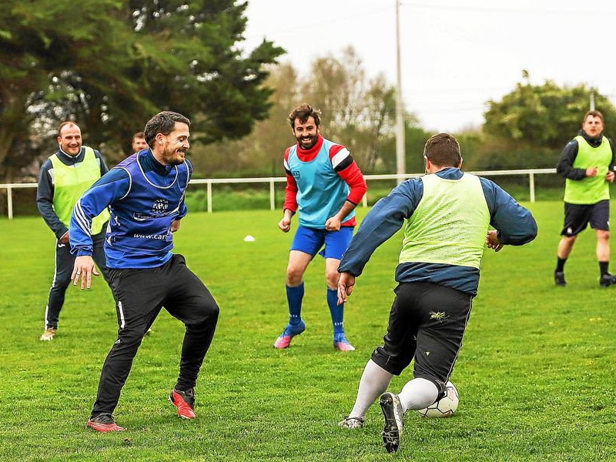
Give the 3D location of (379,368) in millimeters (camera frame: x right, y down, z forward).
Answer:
(374, 723, 5194)

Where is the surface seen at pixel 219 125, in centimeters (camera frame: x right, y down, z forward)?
(-376, -448, 4183)

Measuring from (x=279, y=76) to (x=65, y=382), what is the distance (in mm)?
55033

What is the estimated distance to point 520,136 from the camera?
49896mm

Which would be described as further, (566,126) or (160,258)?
(566,126)

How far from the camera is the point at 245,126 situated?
1665 inches

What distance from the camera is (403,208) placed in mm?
4889

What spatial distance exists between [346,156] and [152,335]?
2619 mm

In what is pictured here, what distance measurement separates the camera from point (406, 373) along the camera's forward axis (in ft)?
23.3

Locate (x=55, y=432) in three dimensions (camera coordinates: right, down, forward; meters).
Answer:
(-1.39, 1.11, 5.45)

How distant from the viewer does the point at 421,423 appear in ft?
17.9

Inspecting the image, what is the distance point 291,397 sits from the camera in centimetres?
627

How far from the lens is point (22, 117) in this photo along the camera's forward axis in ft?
121

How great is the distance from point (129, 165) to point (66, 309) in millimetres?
5902

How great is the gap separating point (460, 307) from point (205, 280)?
9.03 meters

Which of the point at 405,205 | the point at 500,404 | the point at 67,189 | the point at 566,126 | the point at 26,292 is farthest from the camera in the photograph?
the point at 566,126

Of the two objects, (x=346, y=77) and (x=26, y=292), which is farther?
(x=346, y=77)

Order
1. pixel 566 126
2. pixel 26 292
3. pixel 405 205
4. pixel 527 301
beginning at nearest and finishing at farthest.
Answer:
pixel 405 205 → pixel 527 301 → pixel 26 292 → pixel 566 126

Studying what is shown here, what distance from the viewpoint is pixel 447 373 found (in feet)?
16.3

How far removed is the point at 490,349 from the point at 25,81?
30.7 metres

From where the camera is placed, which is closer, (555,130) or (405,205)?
(405,205)

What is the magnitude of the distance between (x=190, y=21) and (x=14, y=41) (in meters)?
9.39

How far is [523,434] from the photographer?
16.7ft
